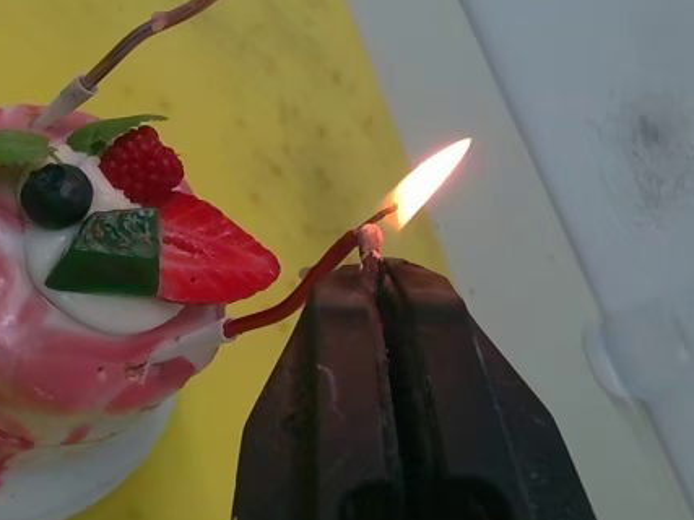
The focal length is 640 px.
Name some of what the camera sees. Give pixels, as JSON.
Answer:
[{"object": "short match stub", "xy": [369, 242]}]

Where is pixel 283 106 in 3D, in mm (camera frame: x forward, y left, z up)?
(351, 35, 86)

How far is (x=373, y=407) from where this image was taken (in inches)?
2.63

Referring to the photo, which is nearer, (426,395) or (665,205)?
(426,395)

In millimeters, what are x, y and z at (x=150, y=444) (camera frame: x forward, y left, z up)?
(198, 61, -57)

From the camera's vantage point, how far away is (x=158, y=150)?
14.3 centimetres

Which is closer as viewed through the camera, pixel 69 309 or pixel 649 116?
pixel 69 309

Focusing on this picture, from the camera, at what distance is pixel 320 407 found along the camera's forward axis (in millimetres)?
66

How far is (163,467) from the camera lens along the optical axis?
8.37 inches

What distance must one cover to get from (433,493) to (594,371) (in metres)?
0.533

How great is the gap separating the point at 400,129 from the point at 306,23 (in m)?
0.110

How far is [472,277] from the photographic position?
0.457 metres

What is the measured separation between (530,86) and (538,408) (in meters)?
0.665

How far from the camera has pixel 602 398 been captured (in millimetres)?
539

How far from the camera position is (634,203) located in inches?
24.07

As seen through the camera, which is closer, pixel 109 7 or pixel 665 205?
pixel 109 7

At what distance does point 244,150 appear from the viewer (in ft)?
1.022

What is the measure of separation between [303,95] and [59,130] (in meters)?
0.239
